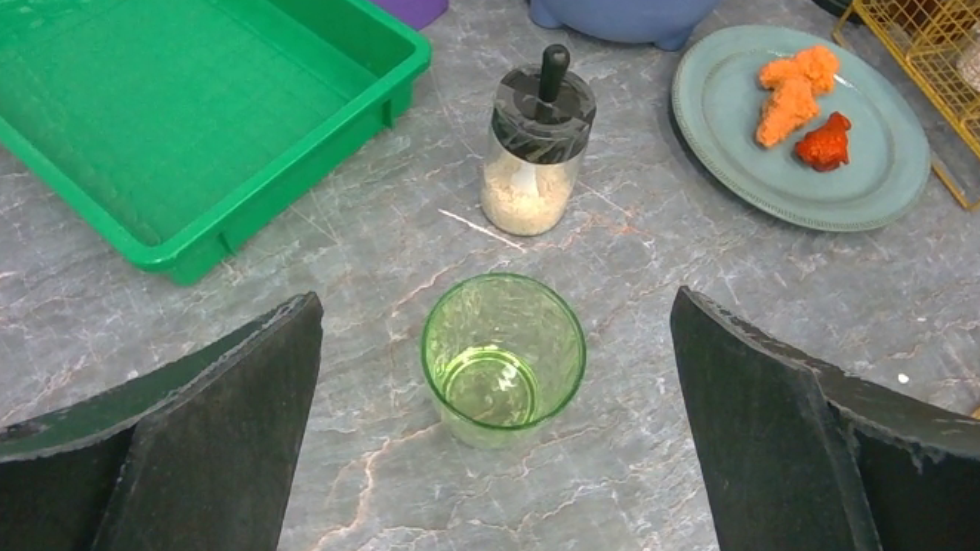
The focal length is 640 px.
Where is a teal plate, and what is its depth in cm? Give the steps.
Location: (854, 197)
Edge pixels: (680, 64), (920, 192)
Apparent size = √((920 - 680)² + (192 - 64)²) = 272 px
Physical size ≈ 21.7 cm
Depth = focal length · physical size / apparent size = 640 · 21.7 / 272 = 51.1 cm
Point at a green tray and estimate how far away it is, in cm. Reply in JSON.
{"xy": [170, 64], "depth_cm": 50.1}
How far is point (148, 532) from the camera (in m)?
0.076
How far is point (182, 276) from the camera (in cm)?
39.4
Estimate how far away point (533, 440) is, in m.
0.385
